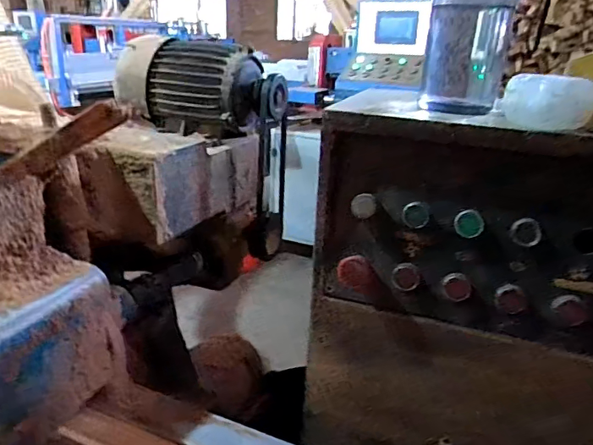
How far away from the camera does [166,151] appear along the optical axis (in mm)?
710

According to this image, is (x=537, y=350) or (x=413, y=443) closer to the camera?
(x=537, y=350)

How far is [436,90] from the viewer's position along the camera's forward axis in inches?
21.15

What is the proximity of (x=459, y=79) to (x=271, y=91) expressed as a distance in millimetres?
400

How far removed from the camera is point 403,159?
0.517 m

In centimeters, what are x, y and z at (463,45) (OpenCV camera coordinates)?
(16.5, -17.5, 49.4)

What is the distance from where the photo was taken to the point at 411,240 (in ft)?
1.811

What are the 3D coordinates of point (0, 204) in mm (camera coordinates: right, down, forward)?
(-345, -21, 565)

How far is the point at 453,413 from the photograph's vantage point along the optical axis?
636 mm

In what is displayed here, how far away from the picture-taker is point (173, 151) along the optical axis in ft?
2.371

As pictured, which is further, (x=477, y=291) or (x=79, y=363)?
(x=79, y=363)

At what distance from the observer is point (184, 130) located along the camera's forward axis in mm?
893

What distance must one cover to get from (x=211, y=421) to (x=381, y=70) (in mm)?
2020

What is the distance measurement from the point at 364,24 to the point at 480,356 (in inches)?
84.82

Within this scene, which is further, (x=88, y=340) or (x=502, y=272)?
(x=88, y=340)

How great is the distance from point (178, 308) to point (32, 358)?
1830 mm

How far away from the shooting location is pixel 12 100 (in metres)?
1.208

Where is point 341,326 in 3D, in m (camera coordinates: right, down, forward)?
(0.055, 0.128, 0.614)

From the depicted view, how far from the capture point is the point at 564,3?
5.442ft

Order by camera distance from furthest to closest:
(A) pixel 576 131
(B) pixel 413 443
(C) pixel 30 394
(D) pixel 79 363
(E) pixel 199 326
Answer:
1. (E) pixel 199 326
2. (B) pixel 413 443
3. (D) pixel 79 363
4. (C) pixel 30 394
5. (A) pixel 576 131

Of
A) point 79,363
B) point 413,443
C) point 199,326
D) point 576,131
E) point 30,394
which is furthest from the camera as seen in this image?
point 199,326

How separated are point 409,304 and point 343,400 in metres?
0.181

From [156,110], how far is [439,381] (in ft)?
2.148
